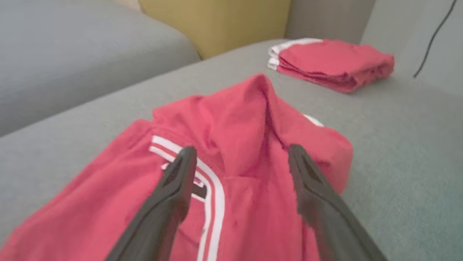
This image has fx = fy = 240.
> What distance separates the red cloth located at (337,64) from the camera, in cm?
The camera is 37.5 centimeters from the red cloth located at (337,64).
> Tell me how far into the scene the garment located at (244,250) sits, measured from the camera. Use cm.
Maybe 11.9 centimeters.
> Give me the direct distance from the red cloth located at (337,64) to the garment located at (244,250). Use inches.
I'd say 13.4 inches.
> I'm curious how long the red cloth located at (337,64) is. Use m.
I'd guess 0.195 meters.
